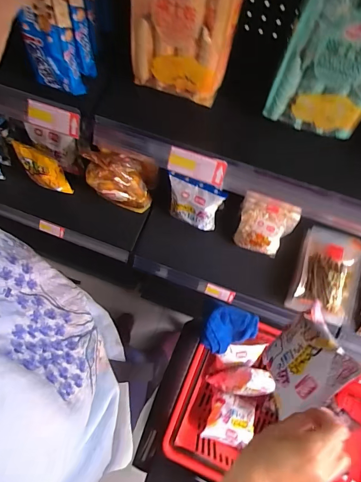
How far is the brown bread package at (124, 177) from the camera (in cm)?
101.7
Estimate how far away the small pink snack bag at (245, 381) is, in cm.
85.5
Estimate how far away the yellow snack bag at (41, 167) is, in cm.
106.9
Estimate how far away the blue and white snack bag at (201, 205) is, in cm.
104.0
